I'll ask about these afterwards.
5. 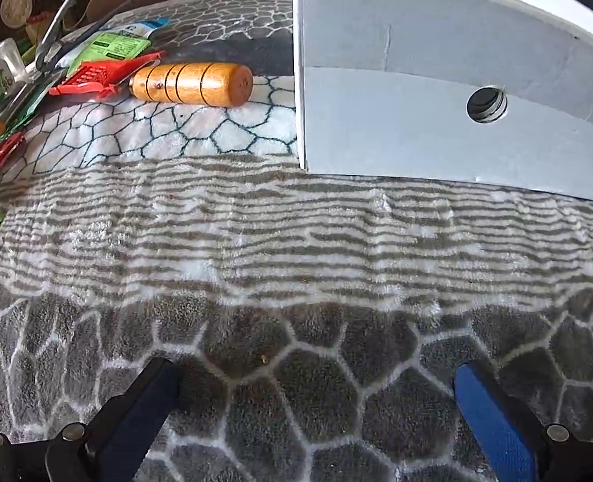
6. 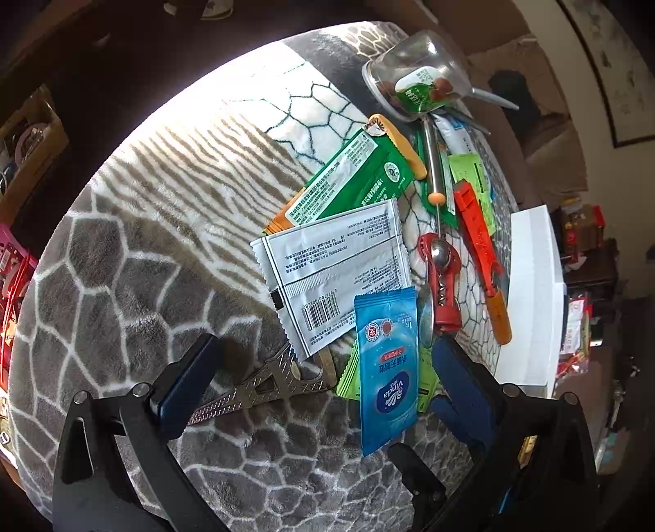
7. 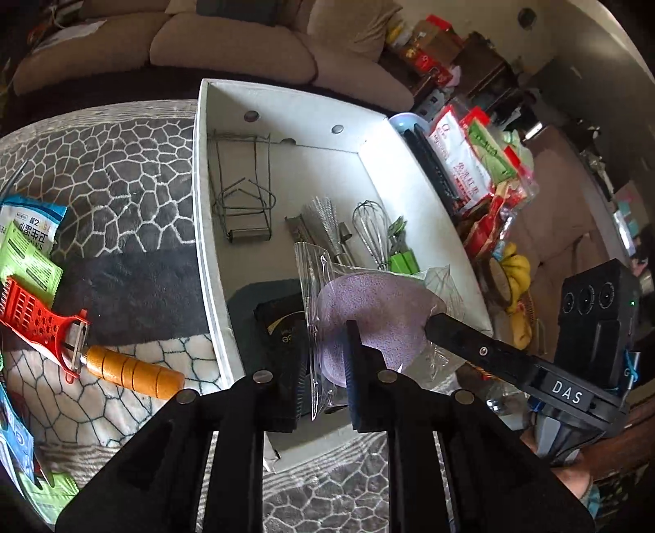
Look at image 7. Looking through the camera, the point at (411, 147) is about 39.8 centimetres away.
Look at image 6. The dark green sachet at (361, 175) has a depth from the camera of 16.2 centimetres.
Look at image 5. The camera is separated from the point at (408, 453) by 8.8 centimetres.
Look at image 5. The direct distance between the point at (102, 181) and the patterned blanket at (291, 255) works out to 12.3 centimetres.
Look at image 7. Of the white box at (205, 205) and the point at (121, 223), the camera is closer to the white box at (205, 205).
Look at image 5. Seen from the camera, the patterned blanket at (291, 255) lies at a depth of 13.5 centimetres.
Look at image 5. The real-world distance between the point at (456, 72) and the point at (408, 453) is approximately 14.2 centimetres.
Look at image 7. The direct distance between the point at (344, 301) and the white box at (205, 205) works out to 12.0 centimetres.
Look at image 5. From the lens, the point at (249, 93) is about 19.7 centimetres away.
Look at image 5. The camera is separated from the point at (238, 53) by 26.1 centimetres.
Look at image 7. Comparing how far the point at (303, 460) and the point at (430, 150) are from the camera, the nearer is the point at (303, 460).
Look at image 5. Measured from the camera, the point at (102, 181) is 16.7 centimetres away.
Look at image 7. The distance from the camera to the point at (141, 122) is 26.9 centimetres.
